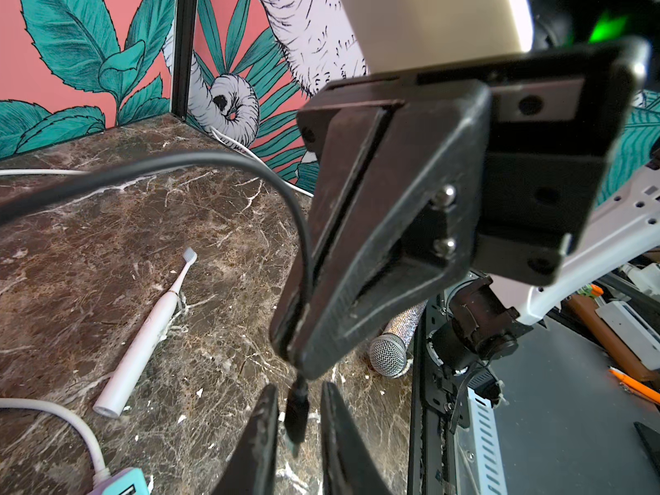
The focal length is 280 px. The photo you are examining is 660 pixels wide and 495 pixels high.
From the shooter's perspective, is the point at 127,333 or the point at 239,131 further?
the point at 239,131

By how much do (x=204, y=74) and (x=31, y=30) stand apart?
352mm

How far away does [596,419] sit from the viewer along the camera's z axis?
1.829 ft

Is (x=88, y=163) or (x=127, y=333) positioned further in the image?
(x=88, y=163)

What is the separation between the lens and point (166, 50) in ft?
2.01

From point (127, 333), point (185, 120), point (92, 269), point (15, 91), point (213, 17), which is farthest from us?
point (185, 120)

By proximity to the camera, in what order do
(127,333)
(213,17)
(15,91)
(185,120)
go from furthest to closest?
1. (185,120)
2. (213,17)
3. (15,91)
4. (127,333)

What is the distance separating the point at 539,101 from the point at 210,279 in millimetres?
407

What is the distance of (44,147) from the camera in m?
0.43

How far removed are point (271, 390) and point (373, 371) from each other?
36.3cm

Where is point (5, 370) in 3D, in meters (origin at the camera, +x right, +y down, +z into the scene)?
(-0.312, 0.112, 0.234)

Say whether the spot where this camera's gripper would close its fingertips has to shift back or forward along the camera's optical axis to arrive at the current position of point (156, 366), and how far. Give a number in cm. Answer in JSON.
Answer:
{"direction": "forward", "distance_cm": 20.0}

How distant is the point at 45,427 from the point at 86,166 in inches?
15.43

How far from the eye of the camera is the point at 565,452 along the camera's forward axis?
475 millimetres

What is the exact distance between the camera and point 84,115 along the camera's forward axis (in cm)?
49.9

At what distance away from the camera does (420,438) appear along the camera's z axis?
0.39 metres

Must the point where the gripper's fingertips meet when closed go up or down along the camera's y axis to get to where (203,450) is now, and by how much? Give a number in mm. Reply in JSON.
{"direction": "down", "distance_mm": 142}

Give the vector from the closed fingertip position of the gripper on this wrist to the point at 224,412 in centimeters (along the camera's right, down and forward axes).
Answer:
(-10.6, 12.2, 20.3)

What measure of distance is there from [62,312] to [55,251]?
9.1cm

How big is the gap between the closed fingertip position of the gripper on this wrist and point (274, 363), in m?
0.29

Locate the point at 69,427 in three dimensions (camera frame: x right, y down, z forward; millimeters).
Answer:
(-240, 156, 232)

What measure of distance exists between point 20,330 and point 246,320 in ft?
0.80

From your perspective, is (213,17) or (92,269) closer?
(92,269)

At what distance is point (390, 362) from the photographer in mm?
395

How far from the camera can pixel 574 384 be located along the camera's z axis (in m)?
0.60

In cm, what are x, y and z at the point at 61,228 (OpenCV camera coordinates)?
(-37.7, -2.5, 34.7)

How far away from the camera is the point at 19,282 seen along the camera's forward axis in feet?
0.93
